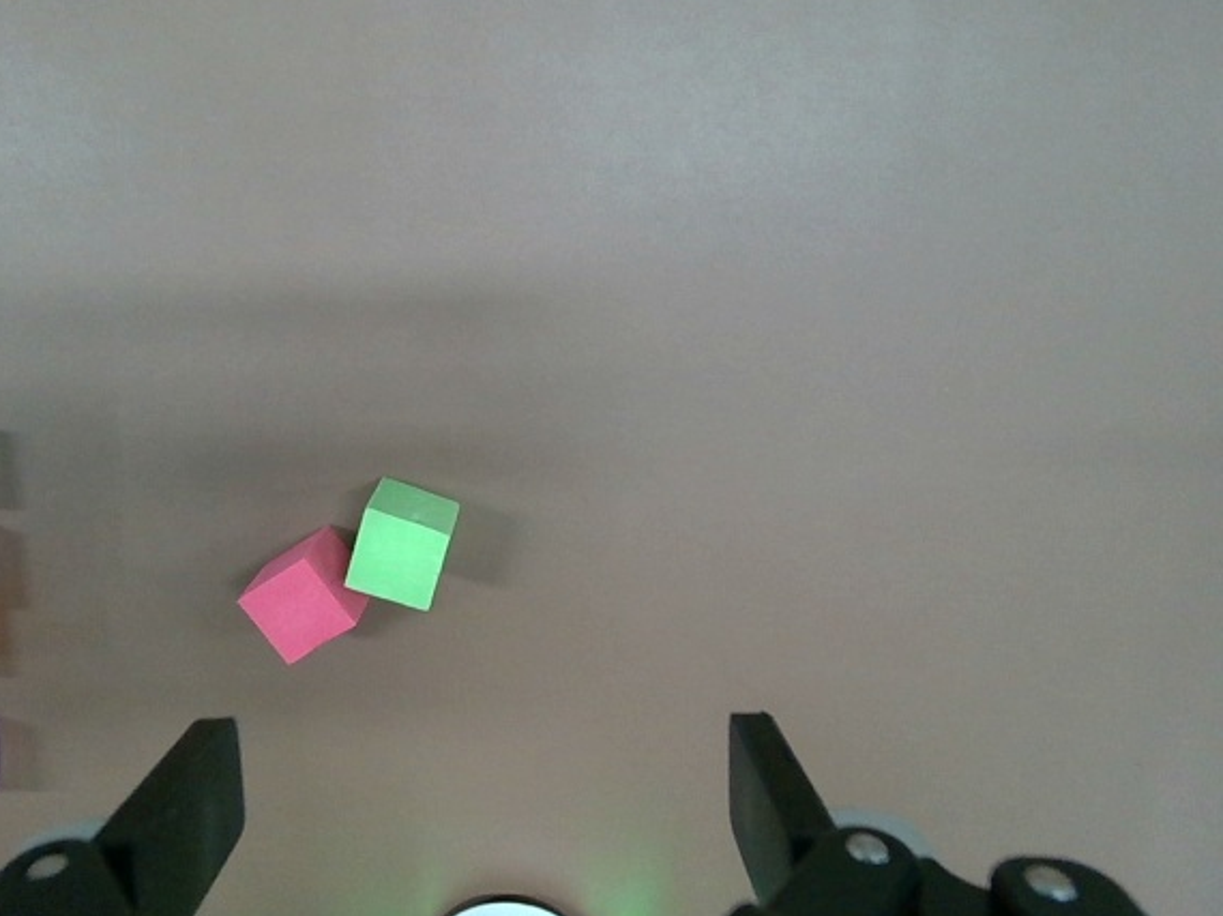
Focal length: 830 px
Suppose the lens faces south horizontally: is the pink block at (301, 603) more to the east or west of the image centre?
east
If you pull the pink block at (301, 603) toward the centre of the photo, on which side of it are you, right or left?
right
